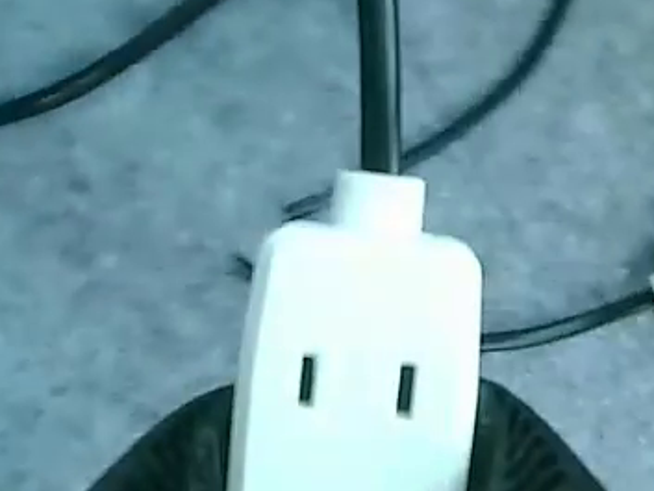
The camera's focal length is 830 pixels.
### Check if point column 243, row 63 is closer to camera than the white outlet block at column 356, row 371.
no

